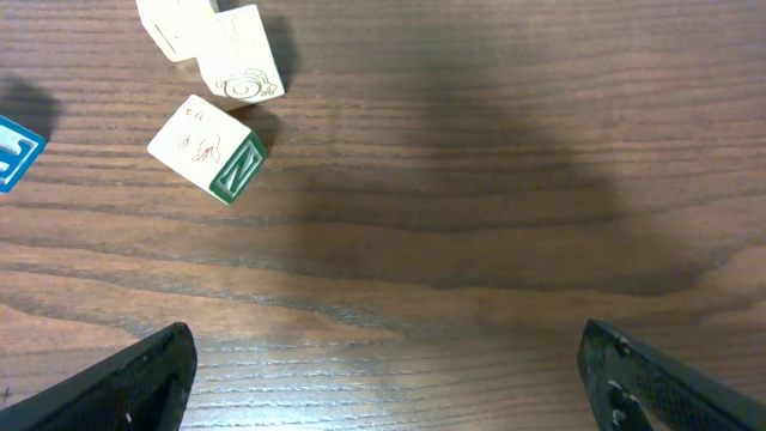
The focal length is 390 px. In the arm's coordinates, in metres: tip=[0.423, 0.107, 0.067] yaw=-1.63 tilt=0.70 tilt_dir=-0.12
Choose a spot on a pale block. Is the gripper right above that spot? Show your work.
Pale block: pixel (208, 147)
Spot straight below the gripper: (371, 342)
Offset right in the picture ≈ -0.067 m
Offset up in the picture ≈ 0.074 m
Picture right, in the arm's axes = (cos(yaw), sin(yaw)) = (cos(-1.63), sin(-1.63)) = (-0.059, -0.998)
Picture up, in the arm's axes = (-sin(yaw), cos(yaw)) = (0.998, -0.059)
Move = offset right · picture right + offset up · picture up = -0.067 · (-0.059, -0.998) + 0.074 · (0.998, -0.059) = (0.078, 0.063) m
Goal = tip + move = (0.423, 0.107) + (0.078, 0.063) = (0.501, 0.170) m
Distance to move = √(0.078² + 0.063²) = 0.100 m
Lined up (within 0.02 m)? 0.100 ≥ 0.02, so no
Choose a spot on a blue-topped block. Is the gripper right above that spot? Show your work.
Blue-topped block: pixel (22, 144)
Spot straight below the gripper: (371, 342)
Offset right in the picture ≈ -0.155 m
Offset up in the picture ≈ 0.082 m
Picture right, in the arm's axes = (cos(yaw), sin(yaw)) = (cos(-1.63), sin(-1.63)) = (-0.059, -0.998)
Picture up, in the arm's axes = (-sin(yaw), cos(yaw)) = (0.998, -0.059)
Move = offset right · picture right + offset up · picture up = -0.155 · (-0.059, -0.998) + 0.082 · (0.998, -0.059) = (0.091, 0.150) m
Goal = tip + move = (0.423, 0.107) + (0.091, 0.150) = (0.514, 0.257) m
Distance to move = √(0.091² + 0.150²) = 0.175 m
Lined up (within 0.02 m)? 0.175 ≥ 0.02, so no
